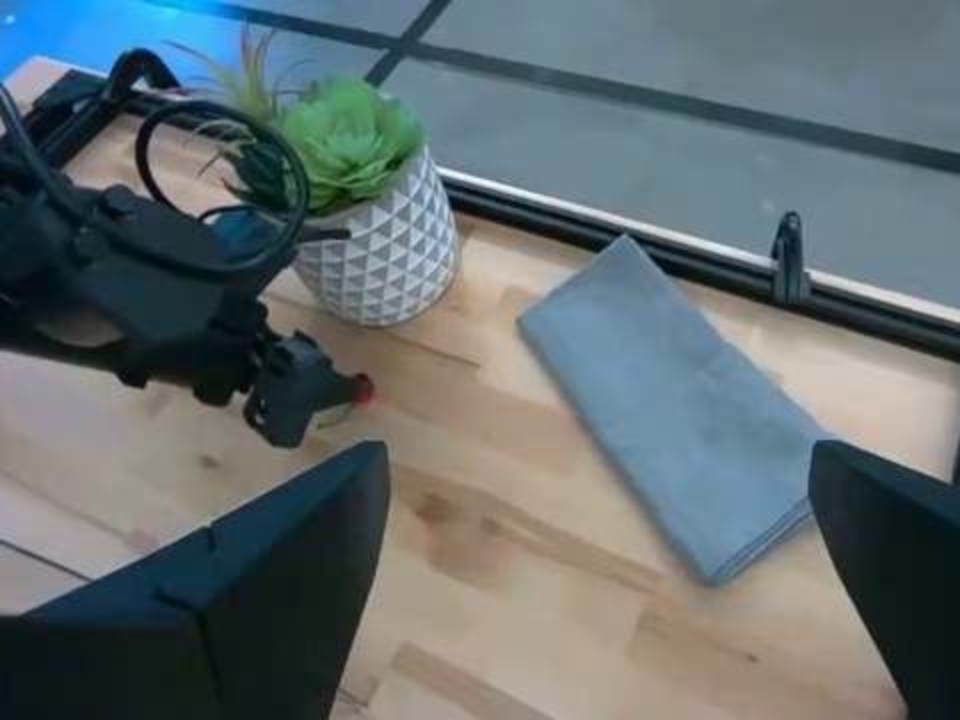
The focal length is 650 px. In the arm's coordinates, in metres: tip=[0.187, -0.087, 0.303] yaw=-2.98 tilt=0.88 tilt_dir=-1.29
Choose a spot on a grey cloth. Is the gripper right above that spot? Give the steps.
Grey cloth: pixel (705, 433)
Where the gripper would land: (652, 651)
Error right in the image ≈ 0.043 m
Error up in the image ≈ 0.136 m
Image right, in the arm's axes = (cos(yaw), sin(yaw)) = (cos(-2.98), sin(-2.98)) = (-0.987, -0.161)
Image up, in the arm's axes = (-sin(yaw), cos(yaw)) = (0.161, -0.987)
Move = error right × image right + error up × image up = 0.043 × (-0.987, -0.161) + 0.136 × (0.161, -0.987) = (-0.021, -0.141) m
Target = tip + move = (0.187, -0.087) + (-0.021, -0.141) = (0.166, -0.228) m
Distance to move = √((-0.021)² + (-0.141)²) = 0.143 m
Lined up (within 0.02 m)? 0.143 ≥ 0.02, so no
